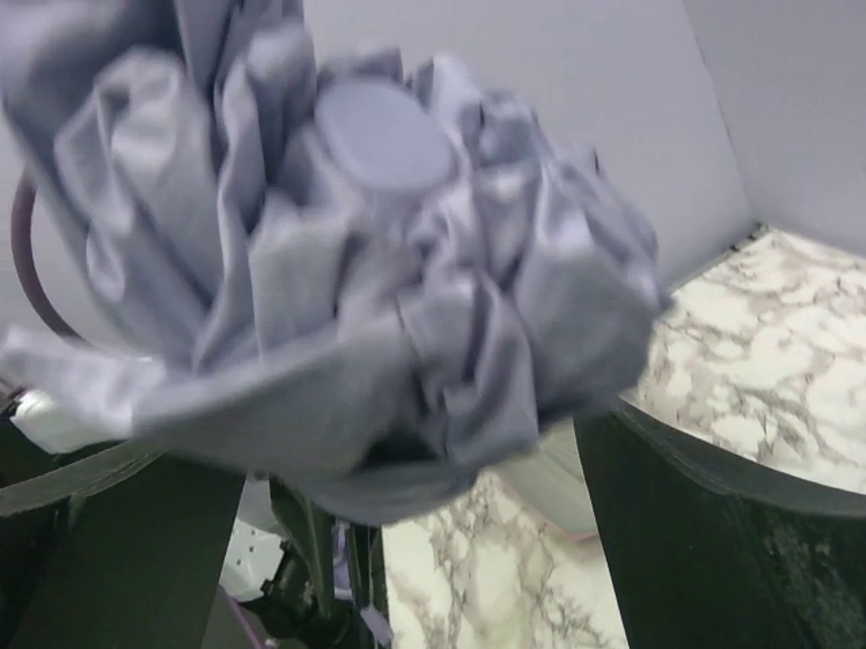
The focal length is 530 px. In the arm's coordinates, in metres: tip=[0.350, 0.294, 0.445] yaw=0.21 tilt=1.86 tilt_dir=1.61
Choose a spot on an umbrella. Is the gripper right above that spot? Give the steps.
Umbrella: pixel (364, 272)
Where the gripper would land: below the picture
Gap right in the picture ≈ 0.031 m
Gap up in the picture ≈ -0.063 m (measured in the arm's xy plane; from this camera angle, the point appears above the landing spot)
Picture right, in the arm's axes = (cos(yaw), sin(yaw)) = (cos(0.21), sin(0.21)) = (0.978, 0.208)
Picture up, in the arm's axes = (-sin(yaw), cos(yaw)) = (-0.208, 0.978)
Move = gap right × picture right + gap up × picture up = 0.031 × (0.978, 0.208) + (-0.063) × (-0.208, 0.978) = (0.043, -0.055) m
Goal = tip + move = (0.350, 0.294) + (0.043, -0.055) = (0.393, 0.239) m
Length of the move = √(0.043² + (-0.055)²) = 0.070 m
Lined up (within 0.02 m)? 0.070 ≥ 0.02, so no
